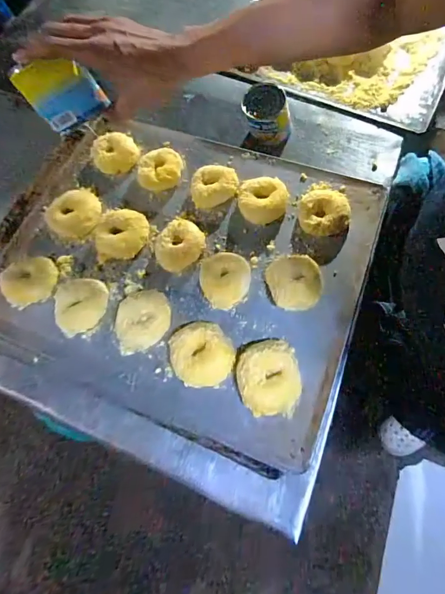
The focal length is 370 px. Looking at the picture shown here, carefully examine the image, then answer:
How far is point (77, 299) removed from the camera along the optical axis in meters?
0.496

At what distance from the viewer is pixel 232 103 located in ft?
2.114

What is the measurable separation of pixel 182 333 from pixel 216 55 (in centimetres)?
30.6

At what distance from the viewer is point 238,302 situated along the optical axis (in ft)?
1.495

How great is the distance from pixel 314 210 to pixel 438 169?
0.176 metres

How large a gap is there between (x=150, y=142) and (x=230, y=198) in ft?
0.539

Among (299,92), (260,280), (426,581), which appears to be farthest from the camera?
(426,581)

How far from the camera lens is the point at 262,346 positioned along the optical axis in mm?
417

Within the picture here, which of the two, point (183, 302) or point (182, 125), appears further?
point (182, 125)

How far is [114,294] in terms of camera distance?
50.0cm

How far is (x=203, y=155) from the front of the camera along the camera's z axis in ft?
1.721

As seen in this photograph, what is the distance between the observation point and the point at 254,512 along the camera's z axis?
1.647 feet

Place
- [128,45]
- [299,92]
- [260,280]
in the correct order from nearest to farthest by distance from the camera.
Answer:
[128,45]
[260,280]
[299,92]

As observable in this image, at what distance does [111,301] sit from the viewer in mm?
497

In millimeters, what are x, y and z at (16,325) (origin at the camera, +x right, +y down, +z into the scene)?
(-245, 20, 528)

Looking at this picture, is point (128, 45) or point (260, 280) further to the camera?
point (260, 280)

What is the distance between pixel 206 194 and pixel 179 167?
66mm

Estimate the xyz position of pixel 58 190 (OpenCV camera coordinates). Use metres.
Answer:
(-0.235, -0.163, 0.565)

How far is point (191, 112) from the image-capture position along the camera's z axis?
633 millimetres

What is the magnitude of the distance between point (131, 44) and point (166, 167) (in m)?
0.165

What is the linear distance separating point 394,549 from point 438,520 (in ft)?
0.609

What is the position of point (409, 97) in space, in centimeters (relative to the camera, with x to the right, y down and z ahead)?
(32.3, -34.6, 54.4)

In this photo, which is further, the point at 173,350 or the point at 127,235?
the point at 127,235
